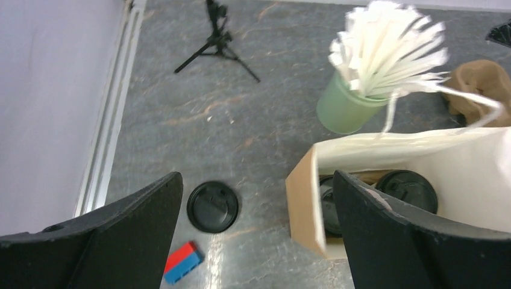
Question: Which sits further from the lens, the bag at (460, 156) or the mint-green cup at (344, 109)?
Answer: mint-green cup

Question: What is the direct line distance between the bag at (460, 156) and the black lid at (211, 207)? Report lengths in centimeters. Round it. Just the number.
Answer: 38

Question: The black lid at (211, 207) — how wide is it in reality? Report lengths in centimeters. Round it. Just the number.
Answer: 9

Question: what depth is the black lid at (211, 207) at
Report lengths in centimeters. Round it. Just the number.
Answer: 47

